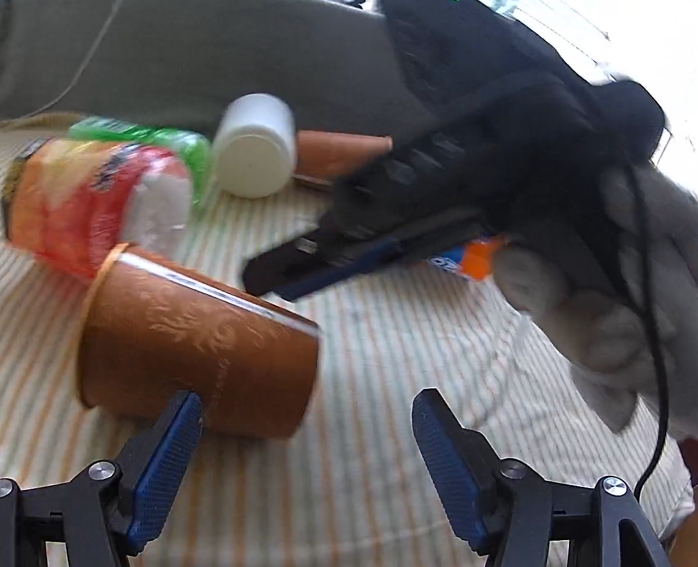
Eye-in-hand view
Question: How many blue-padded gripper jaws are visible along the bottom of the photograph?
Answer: Two jaws.

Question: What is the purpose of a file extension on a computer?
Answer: A file extension indicates the format of a file, which helps the system select a suitable program to open it.

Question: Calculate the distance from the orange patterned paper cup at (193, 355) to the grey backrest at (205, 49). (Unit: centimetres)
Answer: 38.5

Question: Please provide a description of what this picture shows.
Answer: The picture shows a brown paper cup lying on its side on a striped cloth, with several other containers behind it, a gloved hand with a black device at the right, and gripper jaws along the lower edge.

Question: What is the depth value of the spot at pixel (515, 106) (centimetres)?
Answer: 8.9

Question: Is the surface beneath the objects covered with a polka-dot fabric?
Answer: No, it is striped.

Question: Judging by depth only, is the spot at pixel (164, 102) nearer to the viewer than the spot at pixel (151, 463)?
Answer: no

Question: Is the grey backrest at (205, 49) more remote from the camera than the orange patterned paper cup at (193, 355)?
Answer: yes

